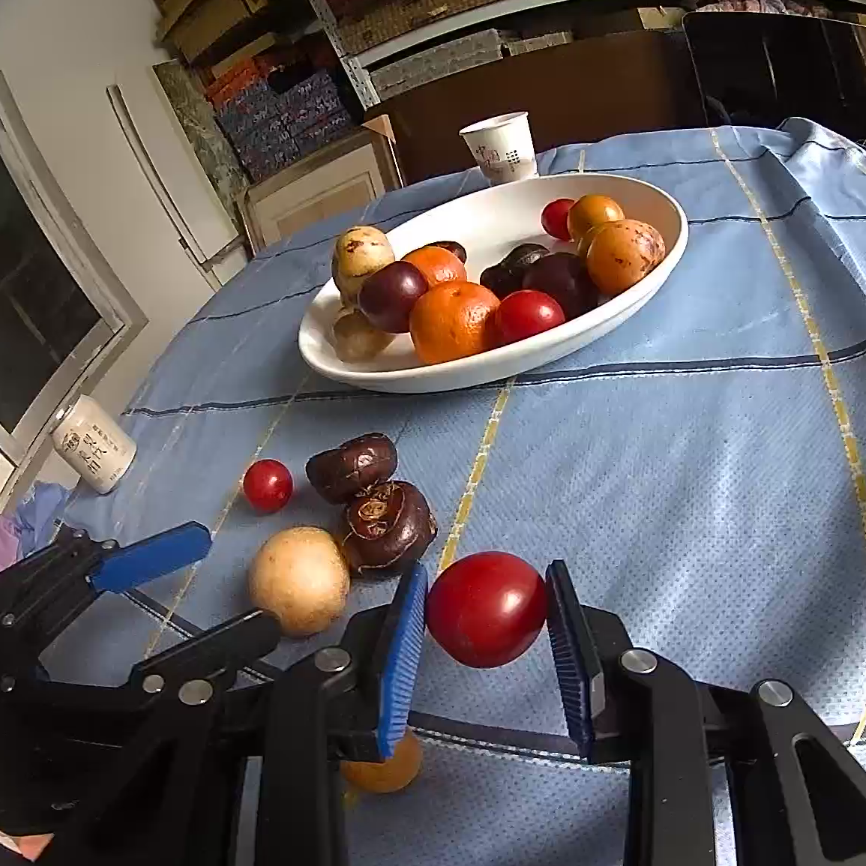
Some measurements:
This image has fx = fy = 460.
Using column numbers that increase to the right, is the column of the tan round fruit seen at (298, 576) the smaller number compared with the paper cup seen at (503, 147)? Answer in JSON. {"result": "yes"}
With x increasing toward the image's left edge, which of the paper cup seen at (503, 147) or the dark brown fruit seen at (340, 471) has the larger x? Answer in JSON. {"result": "the dark brown fruit"}
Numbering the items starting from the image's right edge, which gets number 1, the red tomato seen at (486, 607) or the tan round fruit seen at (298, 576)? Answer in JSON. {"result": "the red tomato"}
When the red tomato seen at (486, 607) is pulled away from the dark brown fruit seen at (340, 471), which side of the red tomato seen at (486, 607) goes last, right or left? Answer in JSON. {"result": "left"}
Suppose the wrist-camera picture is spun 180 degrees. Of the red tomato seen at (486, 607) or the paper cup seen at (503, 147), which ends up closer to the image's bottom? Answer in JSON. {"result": "the paper cup"}
